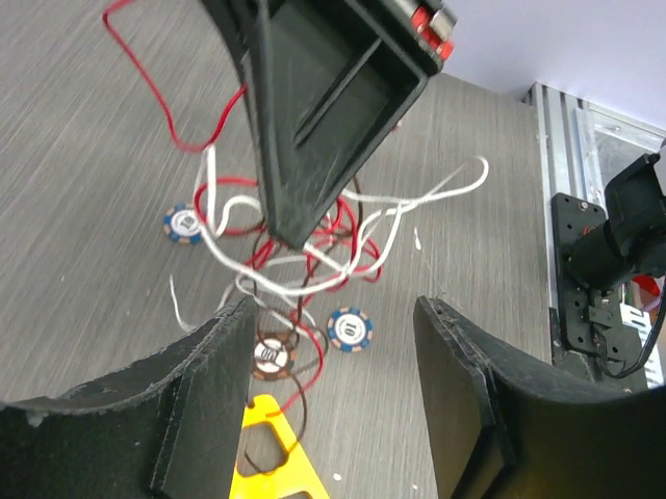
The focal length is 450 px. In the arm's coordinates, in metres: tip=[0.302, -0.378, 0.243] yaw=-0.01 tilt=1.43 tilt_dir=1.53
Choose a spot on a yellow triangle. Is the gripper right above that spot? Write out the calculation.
Yellow triangle: at (293, 478)
Going straight down, the gripper lands at: (277, 427)
Gap right in the image: about 0.014 m
Gap up in the image: about -0.034 m
Image right, in the arm's axes = (cos(yaw), sin(yaw)) = (cos(-0.01), sin(-0.01)) = (1.000, -0.010)
Image up, in the arm's axes = (-sin(yaw), cos(yaw)) = (0.010, 1.000)
Move = gap right * image right + gap up * image up = 0.014 * (1.000, -0.010) + (-0.034) * (0.010, 1.000) = (0.014, -0.034) m
Target = tip + move = (0.302, -0.378) + (0.014, -0.034) = (0.316, -0.412) m
Distance to move = sqrt(0.014^2 + (-0.034)^2) = 0.037 m
Lined up (within 0.02 m)? 0.037 >= 0.02, so no
